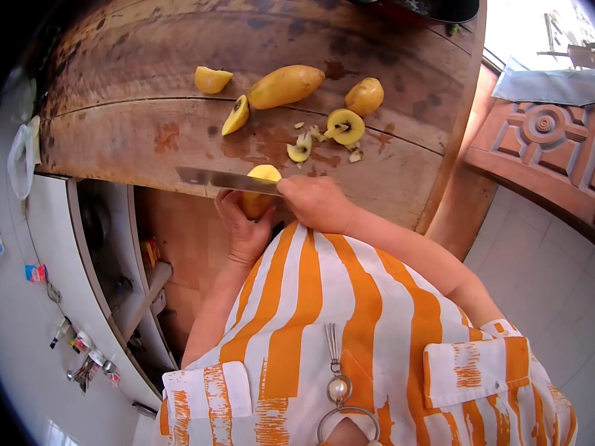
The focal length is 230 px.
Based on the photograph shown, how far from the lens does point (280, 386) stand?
0.119 m

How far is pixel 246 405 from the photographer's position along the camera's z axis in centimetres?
10.6

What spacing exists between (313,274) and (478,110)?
140.8 cm

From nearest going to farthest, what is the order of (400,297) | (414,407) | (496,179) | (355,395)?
(414,407)
(355,395)
(400,297)
(496,179)

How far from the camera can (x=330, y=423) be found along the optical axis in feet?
0.300

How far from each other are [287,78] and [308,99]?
0.219ft

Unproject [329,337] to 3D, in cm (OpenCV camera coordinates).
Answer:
(2.0, 7.7, 13.7)

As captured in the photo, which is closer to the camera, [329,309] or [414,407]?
[414,407]

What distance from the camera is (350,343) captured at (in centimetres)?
13.4

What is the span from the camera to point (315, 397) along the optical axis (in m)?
0.111

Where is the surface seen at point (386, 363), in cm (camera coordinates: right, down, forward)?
(5.6, 9.0, 11.8)

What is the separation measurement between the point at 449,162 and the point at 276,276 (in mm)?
398

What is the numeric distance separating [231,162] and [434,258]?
369mm

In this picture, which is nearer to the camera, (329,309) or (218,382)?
(218,382)

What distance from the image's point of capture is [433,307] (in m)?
0.144

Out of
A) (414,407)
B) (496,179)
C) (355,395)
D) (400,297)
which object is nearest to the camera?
(414,407)

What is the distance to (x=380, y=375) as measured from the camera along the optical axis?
4.48 inches

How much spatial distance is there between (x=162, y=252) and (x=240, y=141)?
1.296 meters

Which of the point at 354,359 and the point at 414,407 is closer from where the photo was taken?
the point at 414,407

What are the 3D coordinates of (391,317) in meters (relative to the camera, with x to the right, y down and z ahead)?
(0.064, 0.065, 0.139)

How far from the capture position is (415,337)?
119mm

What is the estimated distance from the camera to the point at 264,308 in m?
0.197

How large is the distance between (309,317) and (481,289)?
0.237 meters
